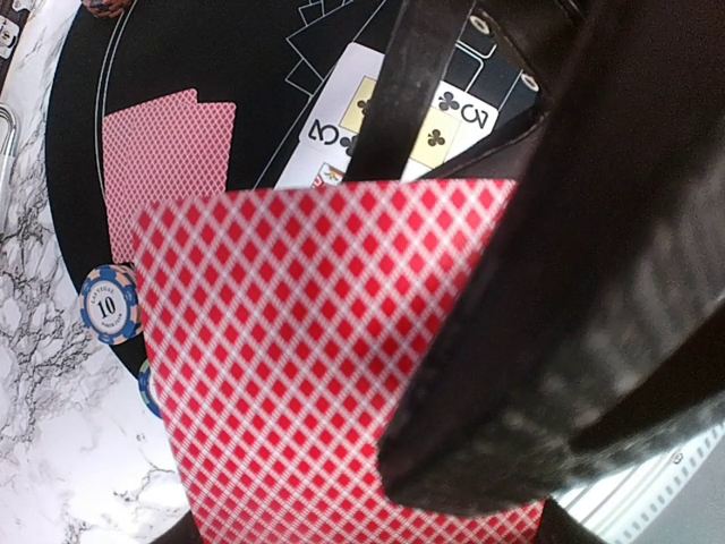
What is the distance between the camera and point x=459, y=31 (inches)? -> Roughly 2.7 in
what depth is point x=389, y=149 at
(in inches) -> Roughly 3.1 in
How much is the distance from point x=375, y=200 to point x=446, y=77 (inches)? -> Roughly 6.7 in
